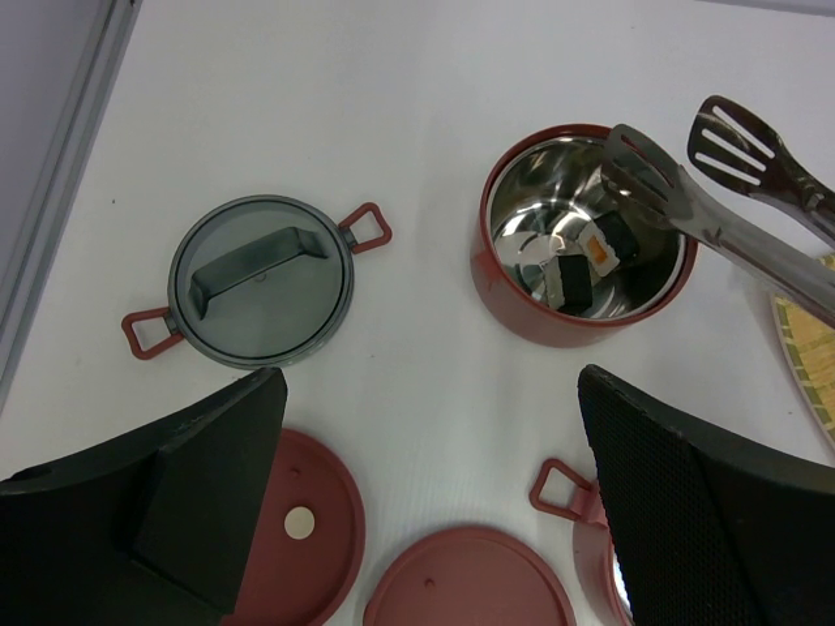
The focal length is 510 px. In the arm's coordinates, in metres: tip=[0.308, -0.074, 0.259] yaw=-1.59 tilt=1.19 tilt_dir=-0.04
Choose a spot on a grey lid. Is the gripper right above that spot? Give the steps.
Grey lid: at (262, 270)
Where the gripper would land: (413, 440)
Gap right in the image ≈ -0.110 m
Gap up in the image ≈ 0.115 m
Image right, in the arm's axes = (cos(yaw), sin(yaw)) = (cos(-1.59), sin(-1.59)) = (-0.019, -1.000)
Image up, in the arm's axes = (-sin(yaw), cos(yaw)) = (1.000, -0.019)
Move = gap right × image right + gap up × image up = -0.110 × (-0.019, -1.000) + 0.115 × (1.000, -0.019) = (0.117, 0.108) m
Target = tip + move = (0.308, -0.074) + (0.117, 0.108) = (0.425, 0.034) m
Distance to move = √(0.117² + 0.108²) = 0.159 m
Lined up (within 0.02 m)? 0.159 ≥ 0.02, so no
